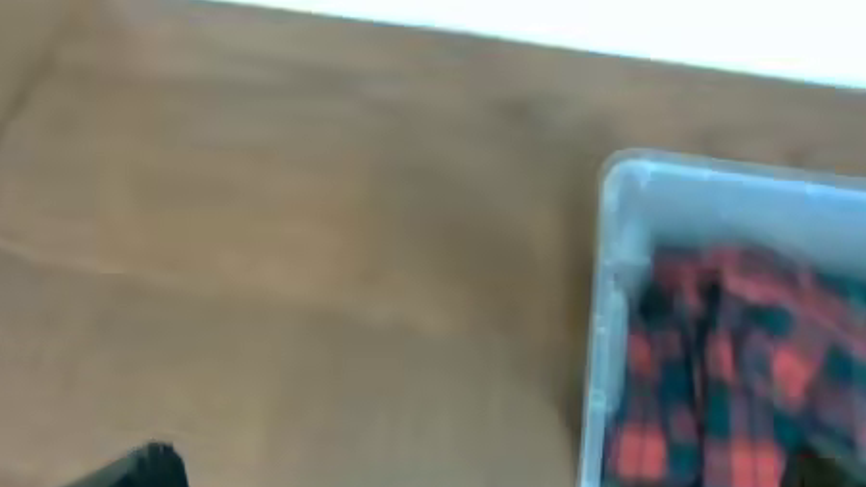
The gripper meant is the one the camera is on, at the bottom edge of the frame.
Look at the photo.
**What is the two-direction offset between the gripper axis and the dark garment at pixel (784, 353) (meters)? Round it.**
right 0.22, then down 0.19

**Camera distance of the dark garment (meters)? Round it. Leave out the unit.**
0.44

